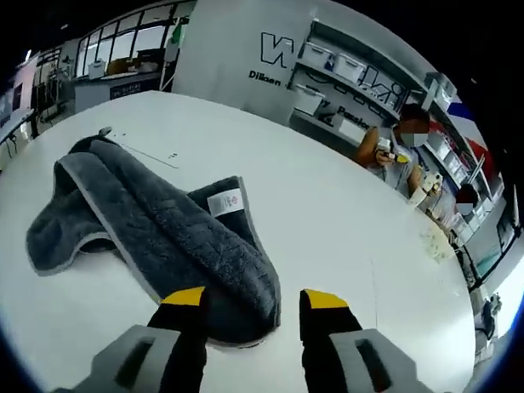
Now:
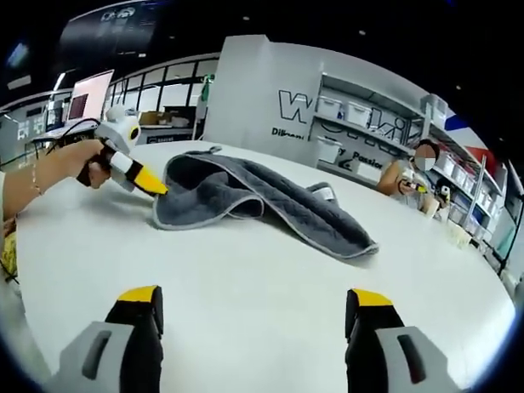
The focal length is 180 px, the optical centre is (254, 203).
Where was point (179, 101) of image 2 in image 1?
[153, 44]
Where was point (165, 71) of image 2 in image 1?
[141, 16]
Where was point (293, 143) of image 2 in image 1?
[271, 89]
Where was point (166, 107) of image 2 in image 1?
[139, 52]
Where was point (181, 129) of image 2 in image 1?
[149, 74]
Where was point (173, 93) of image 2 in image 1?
[148, 36]
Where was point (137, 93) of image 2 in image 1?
[111, 40]
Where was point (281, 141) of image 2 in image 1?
[258, 86]
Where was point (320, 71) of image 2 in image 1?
[311, 16]
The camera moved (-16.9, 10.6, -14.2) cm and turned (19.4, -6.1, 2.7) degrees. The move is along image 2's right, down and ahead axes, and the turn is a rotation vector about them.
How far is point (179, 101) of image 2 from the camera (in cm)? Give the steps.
In image 1: (153, 44)
Lens distortion: too large to triangulate
Depth by eye ≈ 323.3 cm
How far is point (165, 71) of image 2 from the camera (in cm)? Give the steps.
In image 1: (141, 16)
Lens distortion: too large to triangulate
Depth by eye ≈ 307.3 cm
